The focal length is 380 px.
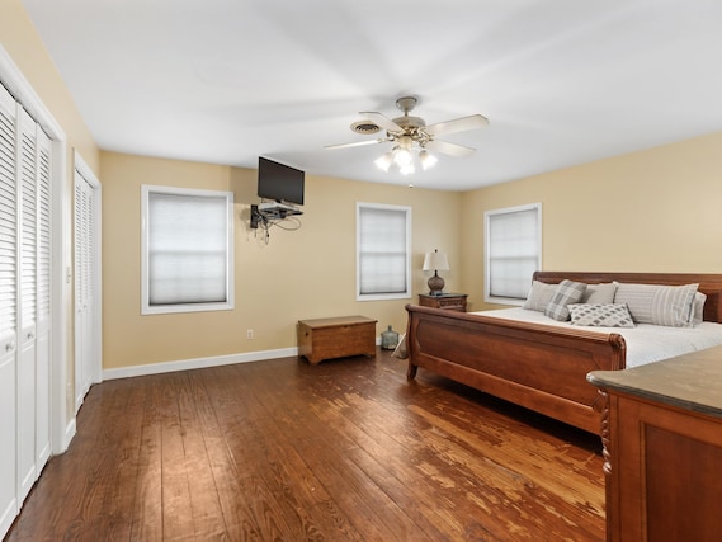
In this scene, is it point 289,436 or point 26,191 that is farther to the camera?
point 289,436

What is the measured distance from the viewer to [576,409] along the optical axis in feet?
8.68

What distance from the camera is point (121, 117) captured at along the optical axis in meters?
3.08

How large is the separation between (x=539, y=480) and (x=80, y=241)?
3842mm

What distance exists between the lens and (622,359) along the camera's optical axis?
2.44m

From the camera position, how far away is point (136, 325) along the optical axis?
414 centimetres

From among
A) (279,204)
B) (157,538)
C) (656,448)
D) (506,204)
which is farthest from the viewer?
(506,204)

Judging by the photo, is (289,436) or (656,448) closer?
(656,448)

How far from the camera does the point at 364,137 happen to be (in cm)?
365

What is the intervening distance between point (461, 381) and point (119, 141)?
404 centimetres

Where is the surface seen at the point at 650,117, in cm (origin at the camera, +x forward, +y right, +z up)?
(325, 243, 129)

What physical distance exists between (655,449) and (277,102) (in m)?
2.91

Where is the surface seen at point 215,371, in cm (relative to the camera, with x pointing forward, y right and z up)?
(432, -170, -116)

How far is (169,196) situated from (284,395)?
2678 mm

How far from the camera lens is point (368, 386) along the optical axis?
3874mm

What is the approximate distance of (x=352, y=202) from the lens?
5.48 metres

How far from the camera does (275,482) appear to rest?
7.07ft

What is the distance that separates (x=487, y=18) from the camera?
1.92 meters

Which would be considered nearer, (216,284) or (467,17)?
(467,17)

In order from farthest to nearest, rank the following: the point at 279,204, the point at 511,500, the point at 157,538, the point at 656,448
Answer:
1. the point at 279,204
2. the point at 511,500
3. the point at 157,538
4. the point at 656,448

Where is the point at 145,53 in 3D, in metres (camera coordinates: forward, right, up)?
(2.19, -1.28, 1.29)

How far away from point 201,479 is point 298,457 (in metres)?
0.59

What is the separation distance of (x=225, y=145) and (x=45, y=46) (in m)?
1.78
